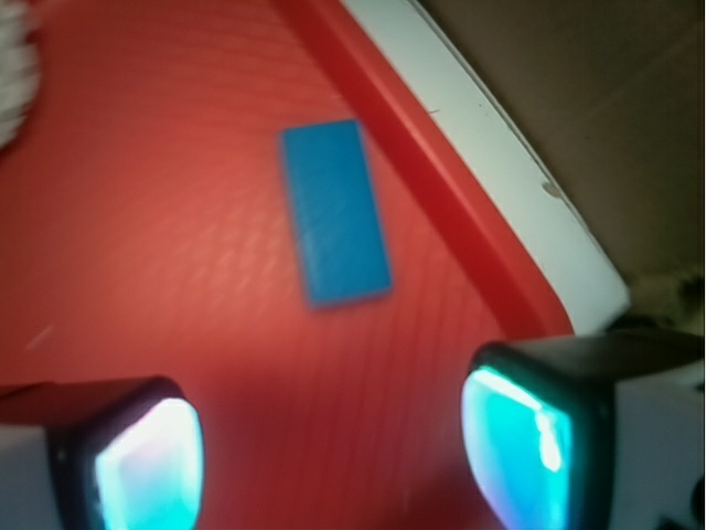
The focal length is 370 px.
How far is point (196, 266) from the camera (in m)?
0.130
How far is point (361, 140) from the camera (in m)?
0.127
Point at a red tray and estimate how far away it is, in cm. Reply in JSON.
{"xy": [148, 260], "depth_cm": 12.9}
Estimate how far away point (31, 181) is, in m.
0.127
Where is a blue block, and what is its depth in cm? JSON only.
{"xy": [342, 248], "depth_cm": 12.2}
